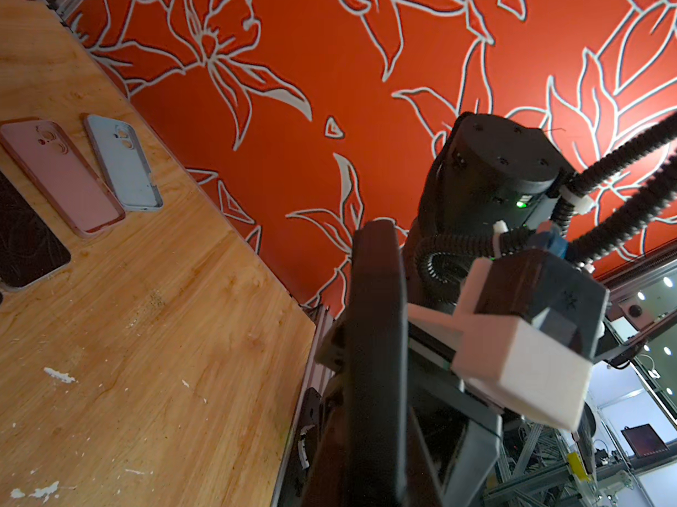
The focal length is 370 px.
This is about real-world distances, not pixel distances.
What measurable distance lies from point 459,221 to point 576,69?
23.36 inches

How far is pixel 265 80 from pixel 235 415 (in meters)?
0.523

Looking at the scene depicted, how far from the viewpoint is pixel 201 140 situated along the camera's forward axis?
74.1 cm

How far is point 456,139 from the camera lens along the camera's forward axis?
192mm

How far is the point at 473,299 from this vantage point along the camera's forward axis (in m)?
0.142

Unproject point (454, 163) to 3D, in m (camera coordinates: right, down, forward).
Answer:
(0.063, -0.046, 0.193)

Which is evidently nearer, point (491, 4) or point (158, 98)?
point (491, 4)

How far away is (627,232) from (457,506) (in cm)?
12.5

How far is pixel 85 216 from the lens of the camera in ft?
1.581

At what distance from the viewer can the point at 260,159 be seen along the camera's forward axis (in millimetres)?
745

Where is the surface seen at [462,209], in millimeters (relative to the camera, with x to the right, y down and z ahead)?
(69, -24, 199)

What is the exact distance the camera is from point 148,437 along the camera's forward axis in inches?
17.17

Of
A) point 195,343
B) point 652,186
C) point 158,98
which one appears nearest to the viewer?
point 652,186

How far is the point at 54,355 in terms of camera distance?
15.63 inches

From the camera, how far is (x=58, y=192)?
465 millimetres

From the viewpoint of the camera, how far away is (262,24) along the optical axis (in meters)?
0.630

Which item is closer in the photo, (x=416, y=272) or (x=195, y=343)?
(x=416, y=272)

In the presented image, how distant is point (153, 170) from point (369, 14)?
1.437ft

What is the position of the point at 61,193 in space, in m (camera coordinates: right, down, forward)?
(-0.333, -0.071, 0.468)

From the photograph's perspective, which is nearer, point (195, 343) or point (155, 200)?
point (195, 343)

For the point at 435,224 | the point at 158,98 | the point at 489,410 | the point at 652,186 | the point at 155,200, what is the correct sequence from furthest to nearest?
the point at 158,98
the point at 155,200
the point at 435,224
the point at 489,410
the point at 652,186

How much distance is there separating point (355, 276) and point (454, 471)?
13.3 cm

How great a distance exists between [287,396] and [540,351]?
0.588 m
